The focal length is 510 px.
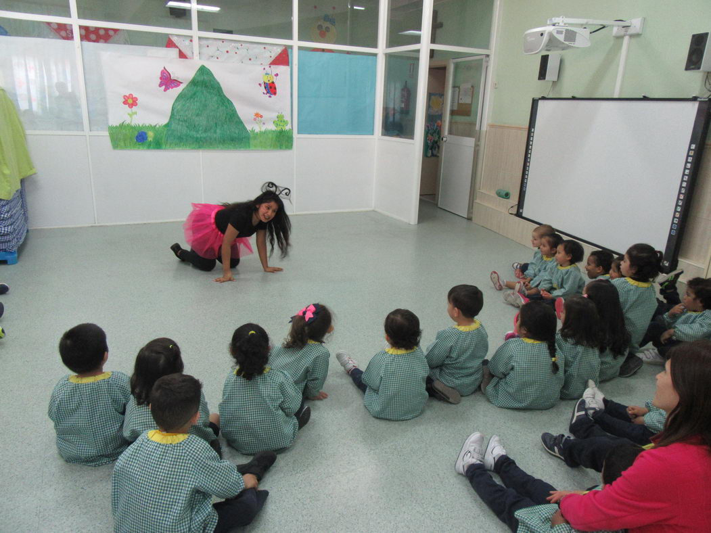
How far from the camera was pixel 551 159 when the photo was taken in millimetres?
4609

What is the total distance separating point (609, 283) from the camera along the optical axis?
2.36 m

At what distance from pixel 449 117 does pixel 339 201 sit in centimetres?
177

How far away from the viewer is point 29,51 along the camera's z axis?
4.59m

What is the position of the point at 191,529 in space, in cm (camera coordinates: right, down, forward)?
(-44, 71, 137)

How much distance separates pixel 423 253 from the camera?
4.66 m

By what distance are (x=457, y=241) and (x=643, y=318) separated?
2.58 metres

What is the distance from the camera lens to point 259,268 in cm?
416

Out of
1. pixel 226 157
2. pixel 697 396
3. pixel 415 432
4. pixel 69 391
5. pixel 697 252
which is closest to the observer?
pixel 697 396

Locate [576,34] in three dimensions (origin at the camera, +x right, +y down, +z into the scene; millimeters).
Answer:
(1657, -1746, 3812)

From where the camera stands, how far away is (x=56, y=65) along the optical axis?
4.70 metres

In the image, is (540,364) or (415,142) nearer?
(540,364)

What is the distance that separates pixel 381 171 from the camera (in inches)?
245

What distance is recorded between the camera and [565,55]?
458 centimetres

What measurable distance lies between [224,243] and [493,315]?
197 centimetres

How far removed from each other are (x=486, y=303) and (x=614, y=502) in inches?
93.1

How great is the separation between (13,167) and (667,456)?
4.57 m

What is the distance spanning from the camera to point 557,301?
2.89m

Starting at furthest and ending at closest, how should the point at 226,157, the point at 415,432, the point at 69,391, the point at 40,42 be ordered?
1. the point at 226,157
2. the point at 40,42
3. the point at 415,432
4. the point at 69,391

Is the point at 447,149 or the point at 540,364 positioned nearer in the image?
the point at 540,364

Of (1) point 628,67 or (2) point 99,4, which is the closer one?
(1) point 628,67

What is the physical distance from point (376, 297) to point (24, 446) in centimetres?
220

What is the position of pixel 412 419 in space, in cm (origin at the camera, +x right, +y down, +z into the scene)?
(24, 66, 218)
